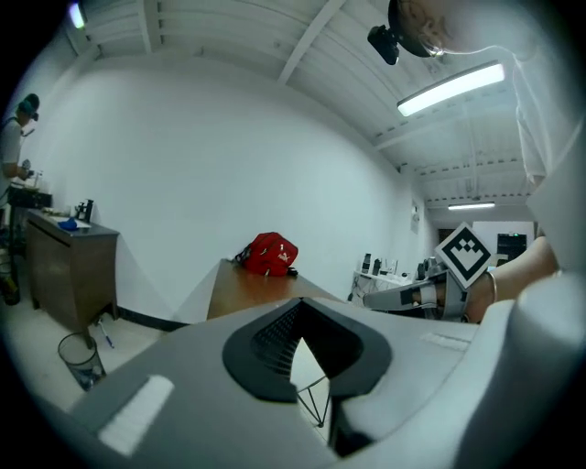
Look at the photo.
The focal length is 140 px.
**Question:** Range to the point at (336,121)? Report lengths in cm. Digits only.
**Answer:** 145.3

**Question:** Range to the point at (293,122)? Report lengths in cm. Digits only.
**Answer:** 118.8

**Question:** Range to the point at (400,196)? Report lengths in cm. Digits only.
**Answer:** 215.6

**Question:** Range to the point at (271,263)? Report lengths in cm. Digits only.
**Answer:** 88.3

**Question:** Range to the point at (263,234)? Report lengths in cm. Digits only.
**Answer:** 101.3

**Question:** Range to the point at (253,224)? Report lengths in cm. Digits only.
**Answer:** 107.6

